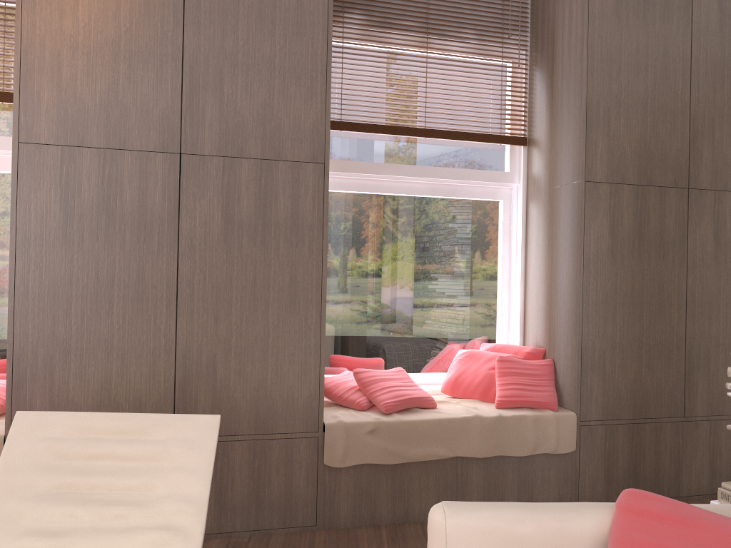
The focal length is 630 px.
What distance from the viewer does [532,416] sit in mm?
3381

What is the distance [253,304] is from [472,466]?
1.42 m

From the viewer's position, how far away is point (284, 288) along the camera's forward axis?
3.06m

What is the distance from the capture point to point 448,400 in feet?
12.1

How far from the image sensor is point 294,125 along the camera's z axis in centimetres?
307

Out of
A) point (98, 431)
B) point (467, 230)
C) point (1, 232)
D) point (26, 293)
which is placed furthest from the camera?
point (467, 230)

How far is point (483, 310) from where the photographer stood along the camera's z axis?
4.11 metres

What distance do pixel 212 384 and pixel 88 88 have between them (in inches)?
57.1

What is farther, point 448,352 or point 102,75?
point 448,352

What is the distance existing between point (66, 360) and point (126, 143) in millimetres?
1011

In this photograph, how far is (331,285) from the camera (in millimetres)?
3849

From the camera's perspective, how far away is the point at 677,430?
143 inches

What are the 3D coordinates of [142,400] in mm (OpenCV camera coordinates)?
(-1019, 579, 2891)

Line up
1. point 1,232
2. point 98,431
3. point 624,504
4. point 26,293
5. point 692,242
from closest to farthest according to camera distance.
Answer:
point 624,504, point 98,431, point 26,293, point 1,232, point 692,242

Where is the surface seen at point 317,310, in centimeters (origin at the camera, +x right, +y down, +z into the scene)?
(-24, 18, 310)

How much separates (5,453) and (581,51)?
3312 mm

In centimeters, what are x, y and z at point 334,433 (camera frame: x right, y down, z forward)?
(-15, 78, 310)

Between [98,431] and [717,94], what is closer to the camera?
[98,431]

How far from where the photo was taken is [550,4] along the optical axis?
3826 mm

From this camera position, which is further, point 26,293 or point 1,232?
point 1,232

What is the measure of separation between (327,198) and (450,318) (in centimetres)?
136

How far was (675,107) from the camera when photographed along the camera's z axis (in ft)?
11.9

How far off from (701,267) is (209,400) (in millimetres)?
2841
